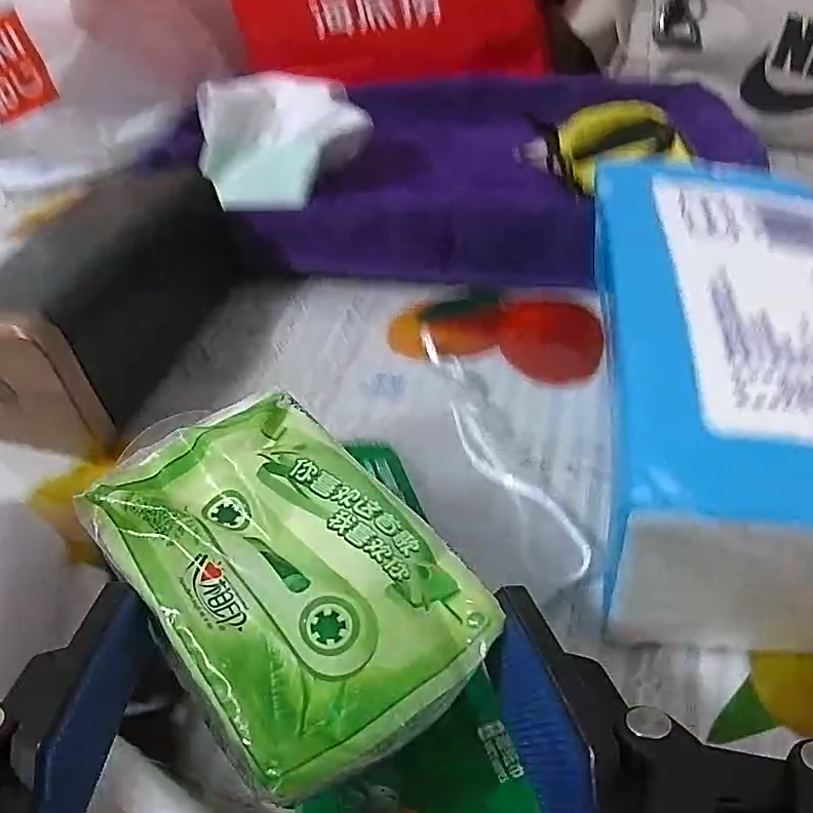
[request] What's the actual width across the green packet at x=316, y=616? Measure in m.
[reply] The green packet at x=316, y=616: about 0.049 meters.
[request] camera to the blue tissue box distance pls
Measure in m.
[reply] 0.092 meters.
